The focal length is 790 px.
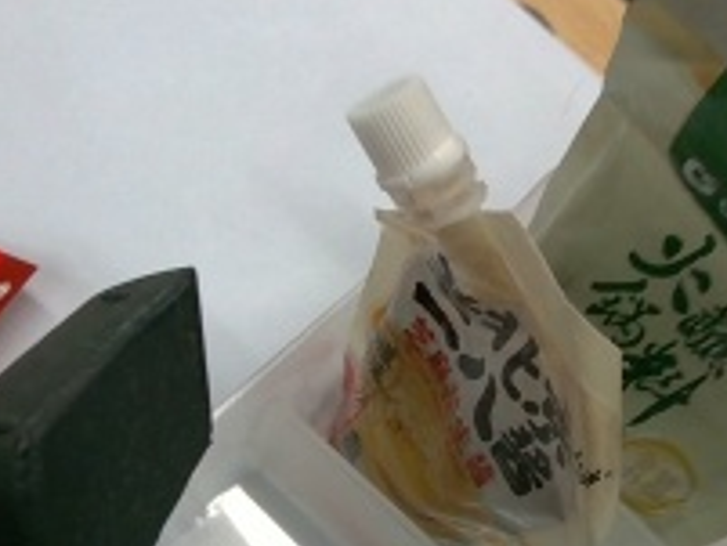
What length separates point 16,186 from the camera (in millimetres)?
304

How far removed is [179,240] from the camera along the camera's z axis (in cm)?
30.7

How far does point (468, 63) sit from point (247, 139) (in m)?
0.12

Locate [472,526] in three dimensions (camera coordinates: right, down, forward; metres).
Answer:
(0.029, 0.066, 0.204)

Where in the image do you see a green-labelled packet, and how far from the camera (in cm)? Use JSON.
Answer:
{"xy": [707, 312], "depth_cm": 21.5}

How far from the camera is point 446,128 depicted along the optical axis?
14.9 centimetres

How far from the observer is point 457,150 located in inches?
5.85

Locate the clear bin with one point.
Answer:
(294, 544)

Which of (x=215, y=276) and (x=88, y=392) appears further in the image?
(x=215, y=276)

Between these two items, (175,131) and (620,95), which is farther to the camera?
(175,131)

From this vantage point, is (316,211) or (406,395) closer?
(406,395)

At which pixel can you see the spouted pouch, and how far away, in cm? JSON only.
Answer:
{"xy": [475, 367], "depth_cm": 18.3}

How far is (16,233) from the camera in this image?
29.6cm

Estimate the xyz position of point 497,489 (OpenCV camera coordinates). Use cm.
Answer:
(3.3, 5.3, 18.9)

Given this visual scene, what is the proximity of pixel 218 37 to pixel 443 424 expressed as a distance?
0.23 m

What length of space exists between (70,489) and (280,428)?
0.561ft

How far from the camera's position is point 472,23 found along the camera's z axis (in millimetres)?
392

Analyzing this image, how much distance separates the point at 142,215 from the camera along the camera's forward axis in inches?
12.16

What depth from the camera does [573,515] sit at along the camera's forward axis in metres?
0.16

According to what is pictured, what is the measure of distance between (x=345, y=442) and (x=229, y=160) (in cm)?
13.6
